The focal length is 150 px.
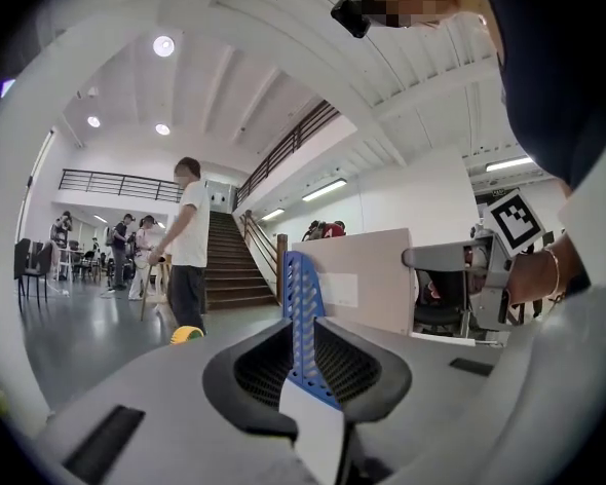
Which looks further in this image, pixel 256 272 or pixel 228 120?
pixel 228 120

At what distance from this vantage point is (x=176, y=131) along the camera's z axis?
460.2 centimetres

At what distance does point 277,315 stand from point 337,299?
2.14 meters

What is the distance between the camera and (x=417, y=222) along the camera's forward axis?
2196 mm

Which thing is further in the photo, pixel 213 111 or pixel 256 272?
pixel 213 111

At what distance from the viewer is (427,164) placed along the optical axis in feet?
6.63

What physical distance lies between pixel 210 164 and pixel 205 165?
0.836ft

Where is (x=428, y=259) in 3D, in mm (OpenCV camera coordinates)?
(156, 22, 161)

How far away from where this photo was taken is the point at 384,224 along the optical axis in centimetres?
265.5

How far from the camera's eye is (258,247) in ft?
12.10

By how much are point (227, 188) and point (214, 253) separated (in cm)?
568.0

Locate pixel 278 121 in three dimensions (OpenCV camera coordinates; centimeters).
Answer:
(-100.0, -498.7, 537.4)

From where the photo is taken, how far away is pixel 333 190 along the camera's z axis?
3.69 meters

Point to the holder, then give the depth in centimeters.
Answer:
[299,303], 30.5 centimeters

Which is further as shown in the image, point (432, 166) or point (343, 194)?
point (343, 194)

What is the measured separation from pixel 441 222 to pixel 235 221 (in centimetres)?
597.8

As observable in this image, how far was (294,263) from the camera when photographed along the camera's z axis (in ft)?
1.07

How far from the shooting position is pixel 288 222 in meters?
5.14
